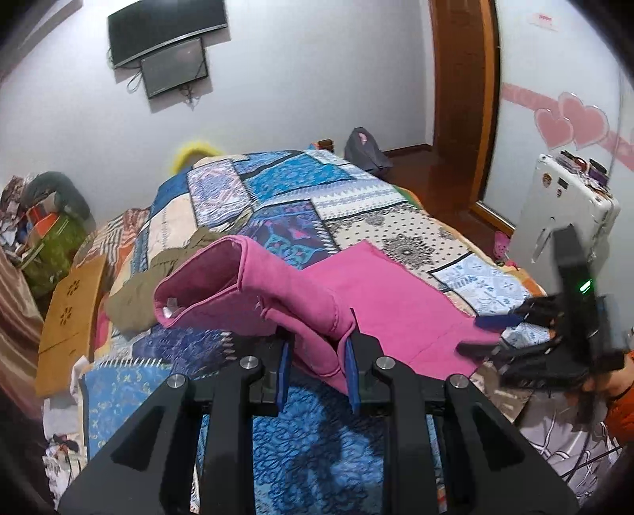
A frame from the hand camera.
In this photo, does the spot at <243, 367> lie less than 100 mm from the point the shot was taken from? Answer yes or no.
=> Yes.
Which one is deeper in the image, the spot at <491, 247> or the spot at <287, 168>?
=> The spot at <491, 247>.
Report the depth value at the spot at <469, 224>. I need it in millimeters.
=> About 1295 mm.
